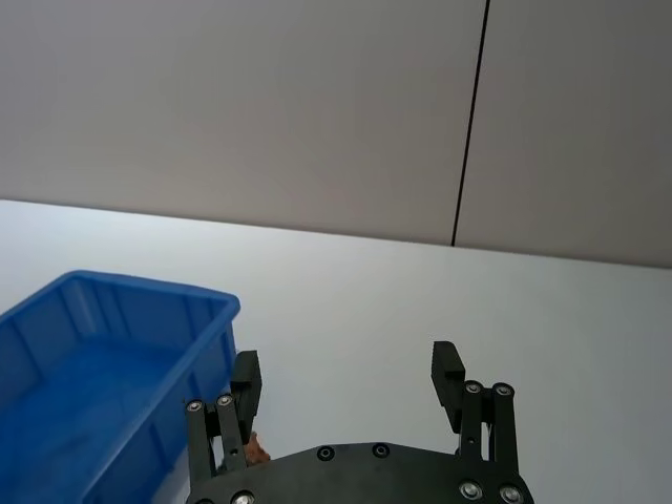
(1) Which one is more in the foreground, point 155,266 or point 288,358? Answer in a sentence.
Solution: Pretty sure it's point 288,358.
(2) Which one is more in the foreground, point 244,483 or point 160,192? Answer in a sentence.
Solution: Pretty sure it's point 244,483.
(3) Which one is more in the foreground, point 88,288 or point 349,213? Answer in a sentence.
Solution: Pretty sure it's point 88,288.
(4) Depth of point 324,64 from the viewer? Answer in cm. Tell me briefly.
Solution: Roughly 49.8 cm.
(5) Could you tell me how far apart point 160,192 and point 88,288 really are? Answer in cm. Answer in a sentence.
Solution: That's roughly 29.4 cm.
